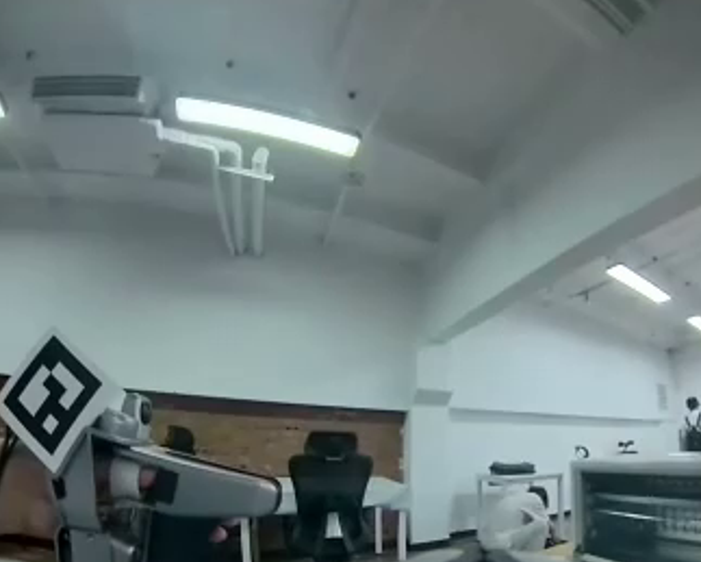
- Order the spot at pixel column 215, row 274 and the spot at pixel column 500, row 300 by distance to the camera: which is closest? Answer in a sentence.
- Weighing the spot at pixel column 215, row 274 against the spot at pixel column 500, row 300 for camera distance, the nearer is the spot at pixel column 500, row 300.
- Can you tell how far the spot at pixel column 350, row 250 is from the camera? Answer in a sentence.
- The range from the camera to the spot at pixel column 350, row 250 is 12.0 ft.
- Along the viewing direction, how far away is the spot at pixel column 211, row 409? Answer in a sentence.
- The camera is separated from the spot at pixel column 211, row 409 by 9.6 ft.
